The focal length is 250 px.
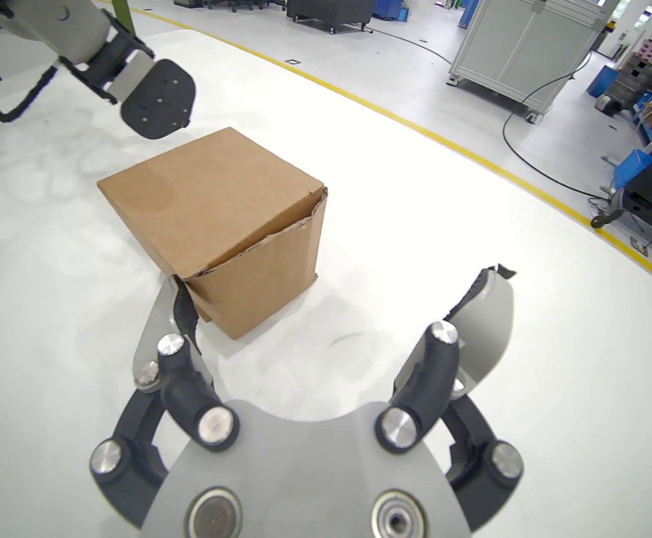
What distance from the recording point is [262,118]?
12.40 inches

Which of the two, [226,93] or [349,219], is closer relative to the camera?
[349,219]

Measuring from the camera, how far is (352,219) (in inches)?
9.12

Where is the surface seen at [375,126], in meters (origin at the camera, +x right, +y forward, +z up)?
(0.085, 0.330, 0.184)

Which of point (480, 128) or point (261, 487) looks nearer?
point (261, 487)

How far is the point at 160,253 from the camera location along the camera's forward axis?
0.096 meters

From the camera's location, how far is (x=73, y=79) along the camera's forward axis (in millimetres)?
343

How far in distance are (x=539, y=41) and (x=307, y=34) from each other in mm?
2490

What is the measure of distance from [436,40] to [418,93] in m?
2.321

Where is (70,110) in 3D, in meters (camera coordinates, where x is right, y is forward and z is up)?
(-0.315, 0.294, 0.194)

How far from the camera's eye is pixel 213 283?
0.098 meters

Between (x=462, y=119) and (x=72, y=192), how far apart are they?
250.6 cm

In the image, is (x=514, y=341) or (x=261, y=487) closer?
(x=261, y=487)

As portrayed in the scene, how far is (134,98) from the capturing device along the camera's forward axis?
0.169m

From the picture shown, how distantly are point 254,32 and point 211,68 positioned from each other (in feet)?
11.167

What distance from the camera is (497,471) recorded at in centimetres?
5.6

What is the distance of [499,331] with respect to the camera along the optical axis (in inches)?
2.72

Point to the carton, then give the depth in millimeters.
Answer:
[203, 203], 108 millimeters
